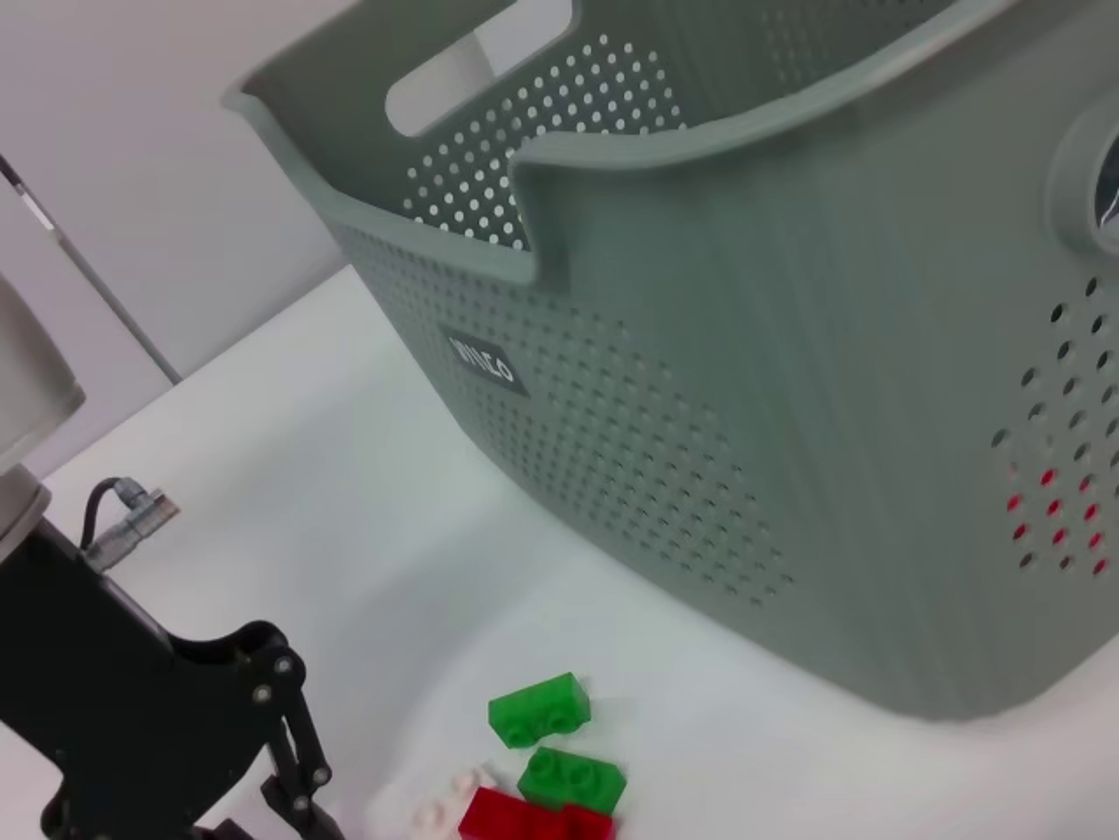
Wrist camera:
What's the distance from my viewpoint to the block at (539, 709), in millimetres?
359mm

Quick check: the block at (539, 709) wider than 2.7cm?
no

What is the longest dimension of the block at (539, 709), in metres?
0.034m

